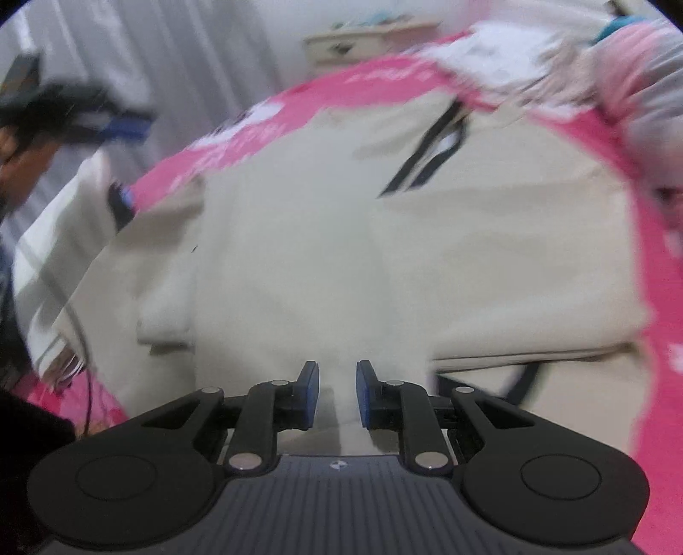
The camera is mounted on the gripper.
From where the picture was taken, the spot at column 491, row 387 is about 15.4cm away.
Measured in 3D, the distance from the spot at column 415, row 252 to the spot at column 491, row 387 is 11.5cm.
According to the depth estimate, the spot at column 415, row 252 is 23.2cm from the camera.
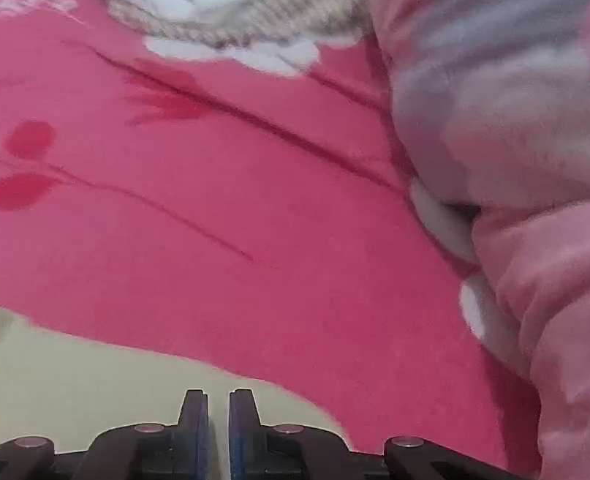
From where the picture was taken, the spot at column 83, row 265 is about 29.2cm away.
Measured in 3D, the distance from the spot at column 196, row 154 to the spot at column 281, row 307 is 14.7cm.
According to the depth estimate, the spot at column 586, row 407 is 15.8cm from the camera.
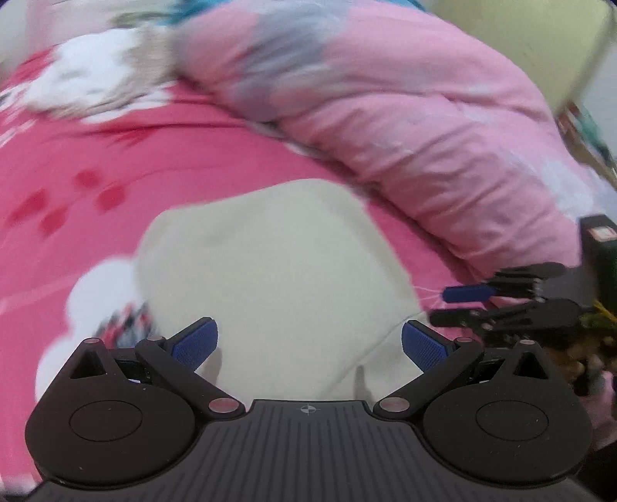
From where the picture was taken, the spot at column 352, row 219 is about 31.5cm away.
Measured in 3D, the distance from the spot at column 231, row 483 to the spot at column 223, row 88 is 55.5cm.
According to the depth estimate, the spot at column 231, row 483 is 3.9cm from the camera.
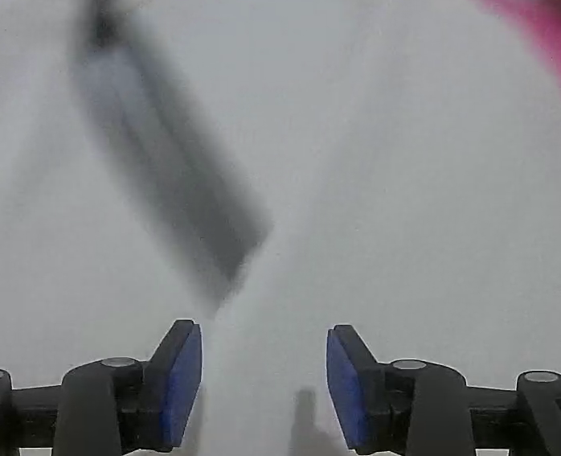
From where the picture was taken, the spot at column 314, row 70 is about 32.5cm away.
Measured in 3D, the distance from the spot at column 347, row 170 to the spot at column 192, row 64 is 10.8cm.
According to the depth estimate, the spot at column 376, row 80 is 31.7cm from the camera.
